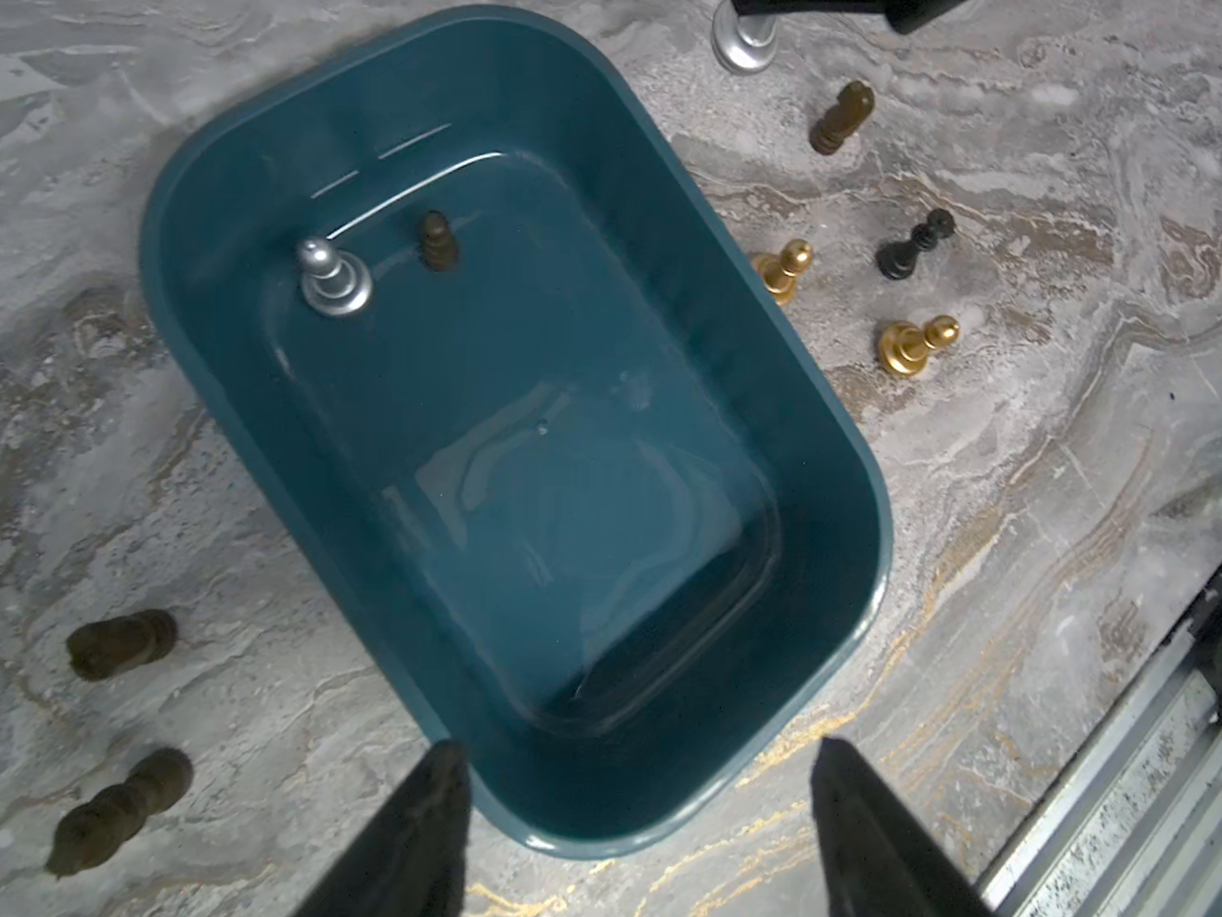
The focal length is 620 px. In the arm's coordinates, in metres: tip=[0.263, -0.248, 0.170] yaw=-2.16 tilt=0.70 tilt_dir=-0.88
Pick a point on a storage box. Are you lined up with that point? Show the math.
Storage box: at (867, 476)
Where the gripper would land if lowered straight down: (554, 644)
Error right in the image ≈ 0.099 m
Error up in the image ≈ 0.055 m
Image right, in the arm's axes = (cos(yaw), sin(yaw)) = (cos(-2.16), sin(-2.16)) = (-0.556, -0.831)
Image up, in the arm's axes = (-sin(yaw), cos(yaw)) = (0.831, -0.556)
Move = error right * image right + error up * image up = 0.099 * (-0.556, -0.831) + 0.055 * (0.831, -0.556) = (-0.009, -0.113) m
Goal = tip + move = (0.263, -0.248) + (-0.009, -0.113) = (0.254, -0.361) m
Distance to move = sqrt((-0.009)^2 + (-0.113)^2) = 0.113 m
Lined up (within 0.02 m)? 0.113 >= 0.02, so no
